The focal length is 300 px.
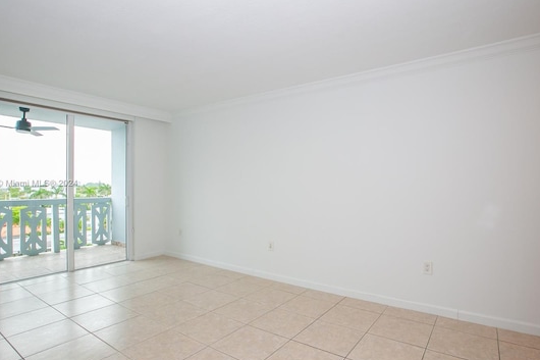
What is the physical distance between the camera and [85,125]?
4.83 metres

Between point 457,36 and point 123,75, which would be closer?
point 457,36

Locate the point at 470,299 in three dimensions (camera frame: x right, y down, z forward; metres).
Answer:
(1.87, 1.11, 2.80)

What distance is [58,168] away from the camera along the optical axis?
448cm

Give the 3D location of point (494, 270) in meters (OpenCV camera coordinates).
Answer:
(2.02, 0.82, 2.70)

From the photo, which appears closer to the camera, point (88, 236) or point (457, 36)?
point (457, 36)

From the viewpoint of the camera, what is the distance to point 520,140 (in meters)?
2.61

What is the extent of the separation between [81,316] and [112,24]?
8.77 feet

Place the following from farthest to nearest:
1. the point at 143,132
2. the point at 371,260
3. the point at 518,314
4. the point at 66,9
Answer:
the point at 143,132, the point at 371,260, the point at 518,314, the point at 66,9

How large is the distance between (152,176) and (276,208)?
8.46 feet

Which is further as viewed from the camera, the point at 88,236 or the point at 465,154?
the point at 88,236

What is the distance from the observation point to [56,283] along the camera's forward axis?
13.0 ft

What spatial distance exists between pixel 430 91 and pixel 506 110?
666 millimetres

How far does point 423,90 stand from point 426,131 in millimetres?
417

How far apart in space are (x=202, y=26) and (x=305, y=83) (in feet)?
5.49

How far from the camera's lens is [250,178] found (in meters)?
4.38

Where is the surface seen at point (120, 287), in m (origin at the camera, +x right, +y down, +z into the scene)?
(-1.87, 1.35, 3.82)

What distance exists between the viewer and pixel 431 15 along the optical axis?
2247mm

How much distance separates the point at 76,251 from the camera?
546 centimetres

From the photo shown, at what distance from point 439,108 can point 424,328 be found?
207 centimetres

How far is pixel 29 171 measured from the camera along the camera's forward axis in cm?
425

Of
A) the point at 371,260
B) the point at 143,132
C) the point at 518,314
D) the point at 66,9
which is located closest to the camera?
the point at 66,9

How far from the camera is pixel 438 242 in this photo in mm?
2960
